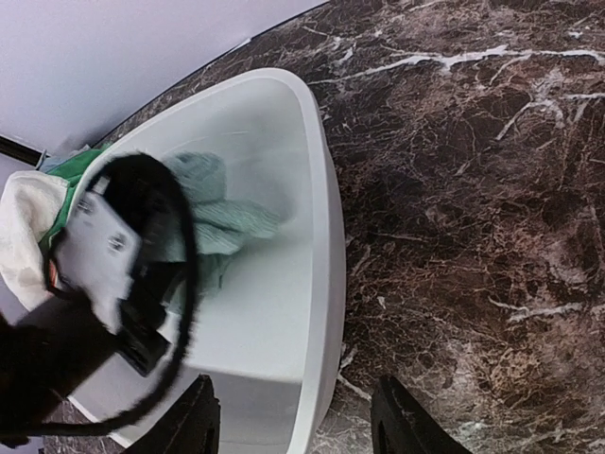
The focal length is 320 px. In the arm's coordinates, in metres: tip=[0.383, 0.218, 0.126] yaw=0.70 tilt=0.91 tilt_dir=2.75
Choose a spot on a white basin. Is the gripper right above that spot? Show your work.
White basin: pixel (267, 336)
Where the gripper would land: (390, 359)
Offset right in the image ≈ -0.095 m
Offset up in the image ≈ 0.017 m
Image right, in the arm's axes = (cos(yaw), sin(yaw)) = (cos(0.70), sin(0.70)) = (0.765, 0.644)
Image up, in the arm's axes = (-sin(yaw), cos(yaw)) = (-0.644, 0.765)
Move = offset right · image right + offset up · image up = -0.095 · (0.765, 0.644) + 0.017 · (-0.644, 0.765) = (-0.084, -0.048) m
Target = tip + move = (0.383, 0.218) + (-0.084, -0.048) = (0.299, 0.170) m
Distance to move = √((-0.084)² + (-0.048)²) = 0.097 m
Lined up (within 0.02 m)? 0.097 ≥ 0.02, so no
